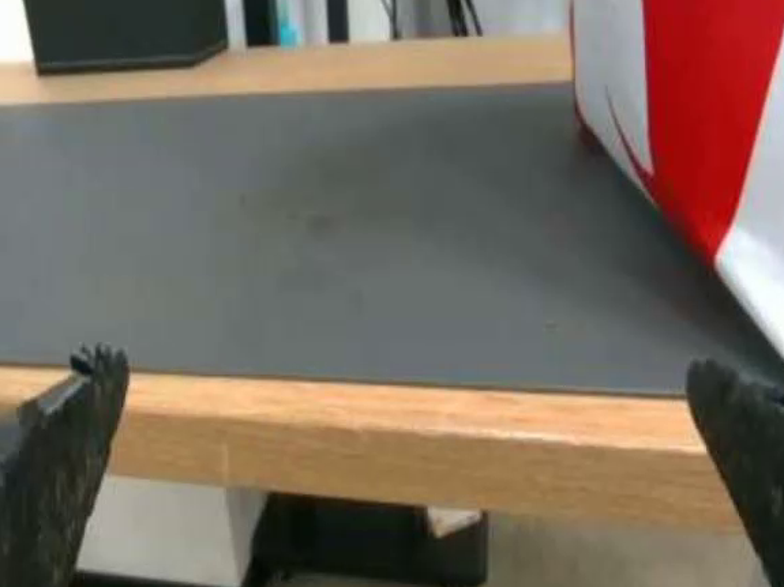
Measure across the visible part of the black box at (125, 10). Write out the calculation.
Real size: about 22.6 cm
Opposite edges: (28, 20), (223, 1)
Size in pixels = sqrt((223 - 28)^2 + (20 - 1)^2) = 196 px
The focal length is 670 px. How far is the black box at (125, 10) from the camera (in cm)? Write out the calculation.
Distance from the camera = focal length * real size / size in pixels = 670 * 22.6 / 196 = 77.3 cm
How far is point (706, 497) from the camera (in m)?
0.192
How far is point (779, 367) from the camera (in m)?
0.216
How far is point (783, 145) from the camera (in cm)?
19.2
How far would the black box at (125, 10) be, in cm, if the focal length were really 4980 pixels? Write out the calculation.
Distance from the camera = focal length * real size / size in pixels = 4980 * 22.6 / 196 = 574.2 cm
